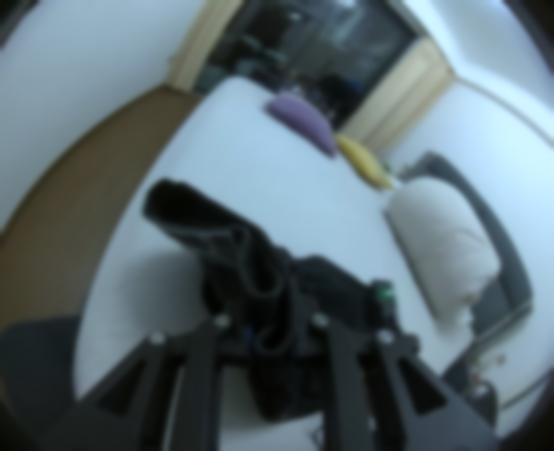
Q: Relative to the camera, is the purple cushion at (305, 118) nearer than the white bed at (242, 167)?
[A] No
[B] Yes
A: A
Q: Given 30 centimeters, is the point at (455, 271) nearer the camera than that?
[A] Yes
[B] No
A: B
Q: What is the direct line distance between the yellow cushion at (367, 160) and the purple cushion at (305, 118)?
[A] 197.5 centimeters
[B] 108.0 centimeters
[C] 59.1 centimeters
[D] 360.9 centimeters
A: C
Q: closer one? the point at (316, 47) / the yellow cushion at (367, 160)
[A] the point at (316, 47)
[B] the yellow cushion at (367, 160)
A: B
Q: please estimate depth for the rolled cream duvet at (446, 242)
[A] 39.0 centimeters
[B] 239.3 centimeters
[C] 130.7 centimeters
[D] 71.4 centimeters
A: D
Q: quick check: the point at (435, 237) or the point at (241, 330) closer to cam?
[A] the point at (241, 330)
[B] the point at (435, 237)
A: A
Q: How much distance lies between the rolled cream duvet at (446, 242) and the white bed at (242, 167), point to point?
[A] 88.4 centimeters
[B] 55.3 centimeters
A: A
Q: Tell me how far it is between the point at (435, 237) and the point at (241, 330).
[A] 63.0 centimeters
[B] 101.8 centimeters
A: B
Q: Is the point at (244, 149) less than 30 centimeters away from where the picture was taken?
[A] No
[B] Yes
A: A
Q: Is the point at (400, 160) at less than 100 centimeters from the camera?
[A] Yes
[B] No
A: B
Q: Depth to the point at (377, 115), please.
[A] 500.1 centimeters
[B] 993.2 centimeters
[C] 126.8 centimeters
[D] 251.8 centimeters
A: D
